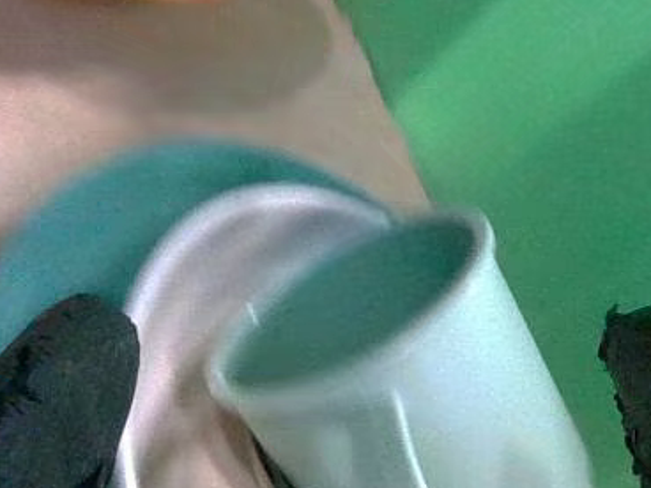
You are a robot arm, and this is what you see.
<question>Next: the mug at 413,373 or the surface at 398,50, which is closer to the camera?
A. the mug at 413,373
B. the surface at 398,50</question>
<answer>A.</answer>
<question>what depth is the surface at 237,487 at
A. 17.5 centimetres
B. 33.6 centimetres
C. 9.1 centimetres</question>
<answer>A.</answer>
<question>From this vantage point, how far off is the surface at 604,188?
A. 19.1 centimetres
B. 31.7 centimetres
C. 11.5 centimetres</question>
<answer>B.</answer>
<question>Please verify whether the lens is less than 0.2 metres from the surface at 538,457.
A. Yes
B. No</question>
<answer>A.</answer>
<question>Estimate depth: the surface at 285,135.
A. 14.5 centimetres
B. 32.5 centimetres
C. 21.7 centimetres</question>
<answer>B.</answer>
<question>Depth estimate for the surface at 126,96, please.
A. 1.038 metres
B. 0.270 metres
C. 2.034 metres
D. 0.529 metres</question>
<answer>B.</answer>
